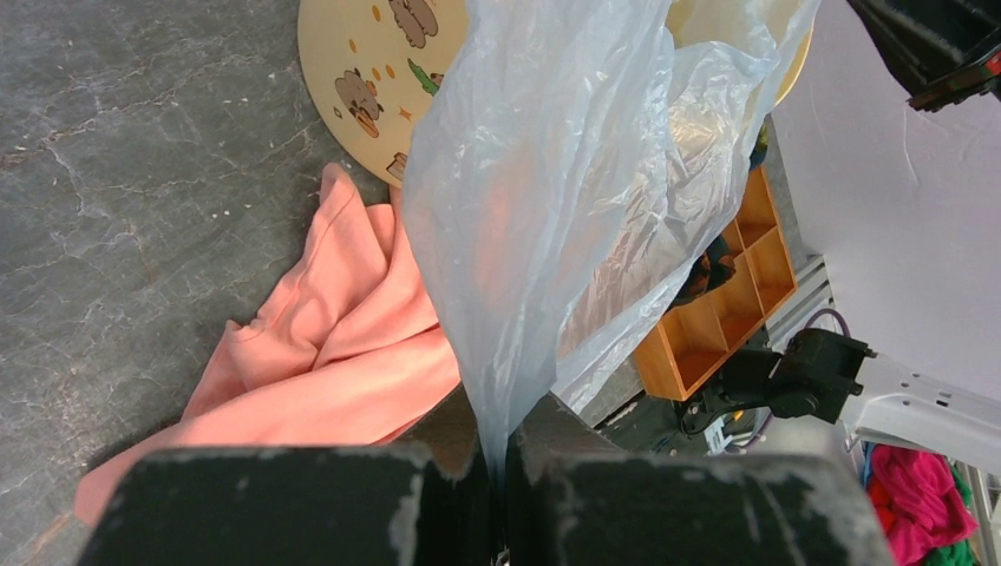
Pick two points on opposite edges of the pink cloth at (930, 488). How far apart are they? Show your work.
Actual span ≈ 11.4 cm
Endpoints: (890, 508), (953, 478)
Span in the image = √((953 − 890)² + (508 − 478)²) = 70 px
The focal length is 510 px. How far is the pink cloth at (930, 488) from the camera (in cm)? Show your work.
Distance = focal length × actual span / span in the image = 510 × 11.4 / 70 = 83.1 cm
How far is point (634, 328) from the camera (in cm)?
16.1
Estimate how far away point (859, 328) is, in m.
0.78
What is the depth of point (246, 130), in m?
0.34
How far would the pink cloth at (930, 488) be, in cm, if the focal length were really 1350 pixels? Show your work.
Distance = focal length × actual span / span in the image = 1350 × 11.4 / 70 = 219.9 cm
